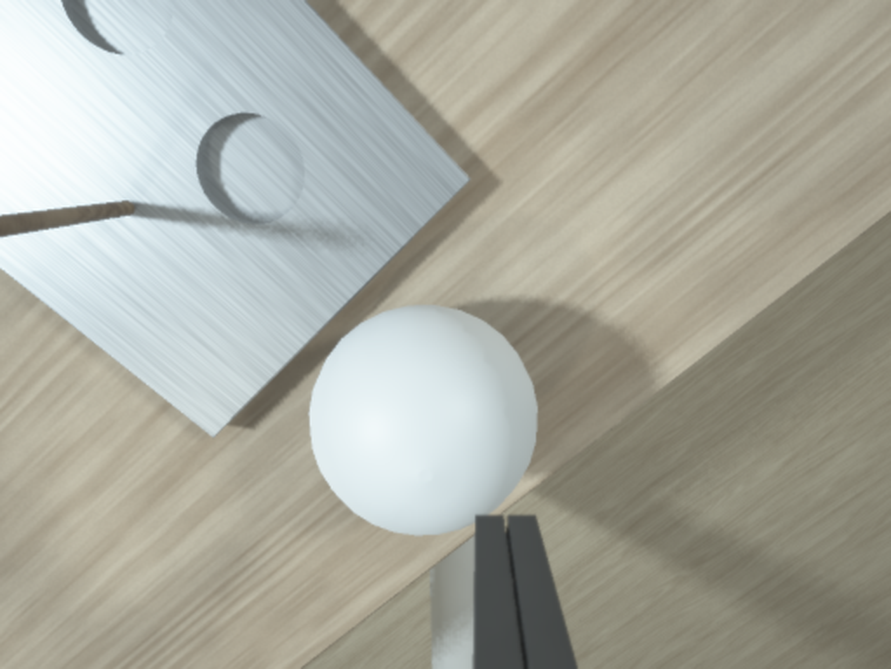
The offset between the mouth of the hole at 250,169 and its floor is 5 millimetres.
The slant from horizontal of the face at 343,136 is 0°.
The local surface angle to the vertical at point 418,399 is 55°.
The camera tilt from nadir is 17°.
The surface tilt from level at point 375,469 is 23°.
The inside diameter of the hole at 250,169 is 29 millimetres.
